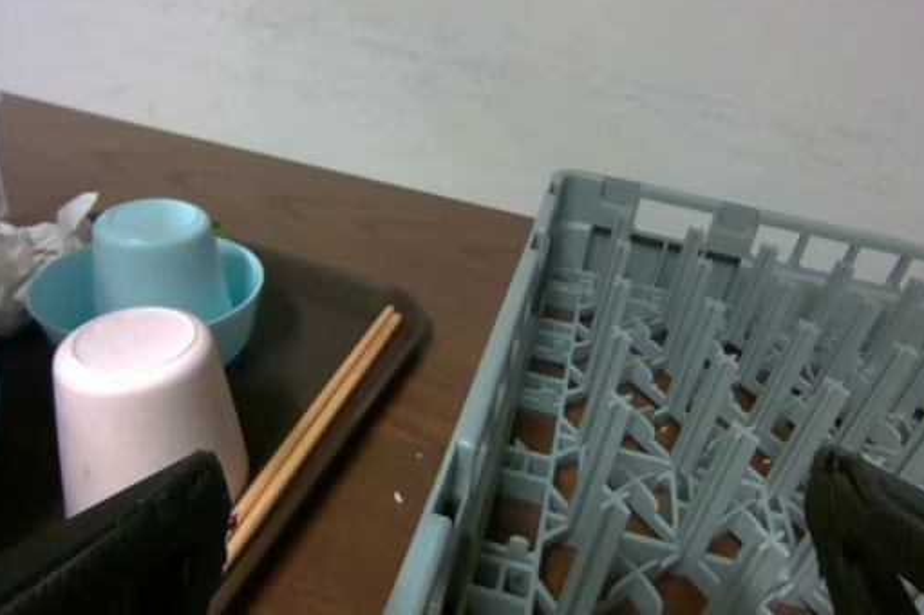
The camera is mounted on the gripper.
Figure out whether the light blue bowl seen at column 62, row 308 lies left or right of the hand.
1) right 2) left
2
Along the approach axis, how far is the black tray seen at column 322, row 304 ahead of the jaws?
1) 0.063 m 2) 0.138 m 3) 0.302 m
3
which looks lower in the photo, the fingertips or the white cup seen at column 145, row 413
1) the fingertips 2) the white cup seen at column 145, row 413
1
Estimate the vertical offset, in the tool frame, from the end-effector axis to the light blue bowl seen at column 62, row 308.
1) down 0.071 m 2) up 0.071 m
1
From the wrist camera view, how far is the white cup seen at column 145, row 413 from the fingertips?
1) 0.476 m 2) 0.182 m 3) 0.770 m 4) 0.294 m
2
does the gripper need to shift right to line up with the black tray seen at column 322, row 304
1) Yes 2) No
2
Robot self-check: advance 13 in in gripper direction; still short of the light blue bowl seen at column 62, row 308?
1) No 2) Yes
1
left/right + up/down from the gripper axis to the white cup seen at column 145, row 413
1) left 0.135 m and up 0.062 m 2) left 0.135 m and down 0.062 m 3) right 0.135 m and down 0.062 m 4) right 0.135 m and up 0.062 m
2
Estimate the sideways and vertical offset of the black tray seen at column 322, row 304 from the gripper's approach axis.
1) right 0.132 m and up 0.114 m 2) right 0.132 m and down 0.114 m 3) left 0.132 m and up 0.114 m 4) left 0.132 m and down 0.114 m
4
